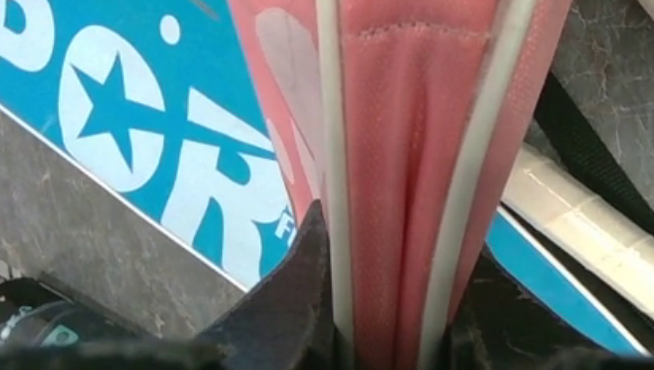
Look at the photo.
I want to know how far the spot at pixel <557, 65> is from the camera. I need it in cm. 26.9
Tell me the distance from the viewpoint to the spot at pixel <146, 124>. I need it in cm. 42.1
nearer the camera? the spot at pixel <164, 43> or the spot at pixel <592, 253> spot at pixel <592, 253>
Compare the spot at pixel <559, 84> with the spot at pixel <345, 207>: which one is closer to the camera? spot at pixel <345, 207>
